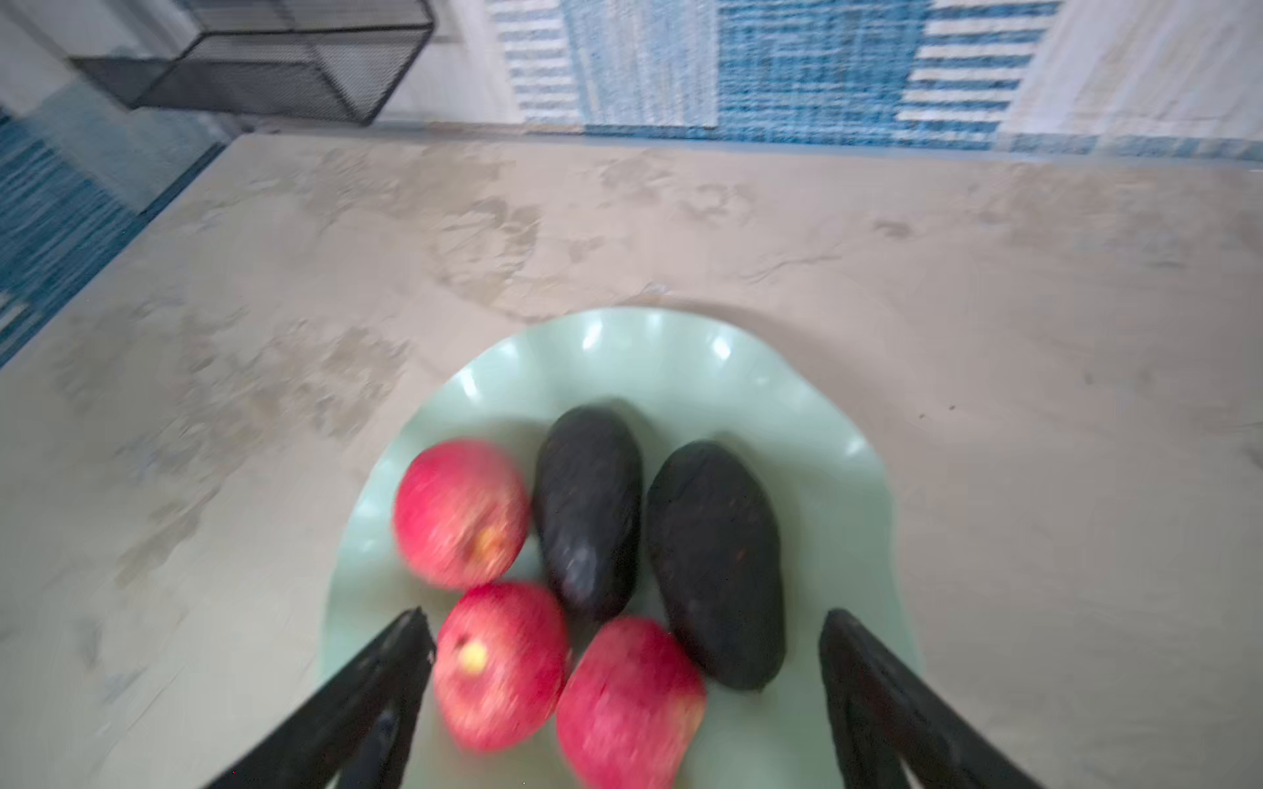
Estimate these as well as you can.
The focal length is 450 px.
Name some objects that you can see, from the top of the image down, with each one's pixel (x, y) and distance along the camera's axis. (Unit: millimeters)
- light green bowl: [677, 379], 228 mm
- dark avocado: [587, 499], 194 mm
- red apple: [461, 517], 175 mm
- dark avocado: [711, 527], 178 mm
- red apple: [500, 665], 165 mm
- red apple: [629, 715], 154 mm

